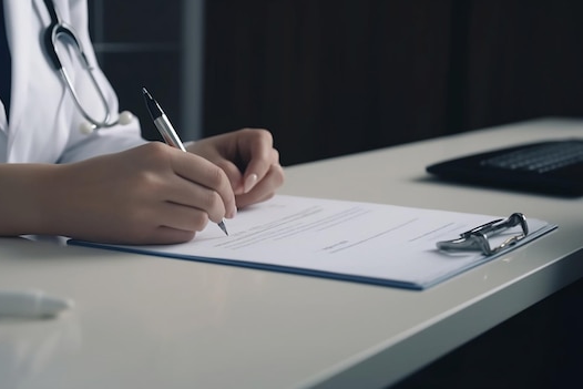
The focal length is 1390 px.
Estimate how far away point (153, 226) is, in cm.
86.9
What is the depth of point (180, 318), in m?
0.73
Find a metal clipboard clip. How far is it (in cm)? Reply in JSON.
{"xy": [483, 236], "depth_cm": 85.9}
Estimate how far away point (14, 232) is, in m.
0.90
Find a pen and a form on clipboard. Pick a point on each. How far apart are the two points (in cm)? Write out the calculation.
Pen: pixel (166, 130), depth ~ 94.8 cm
Form on clipboard: pixel (351, 242), depth ~ 87.7 cm
Offset across the image ~ 14.1 cm
Depth offset = 94.8 - 87.7 = 7.1 cm
Straight-line distance = sqrt(offset across the image**2 + depth offset**2) = sqrt(14.1**2 + 7.1**2) = 15.8 cm
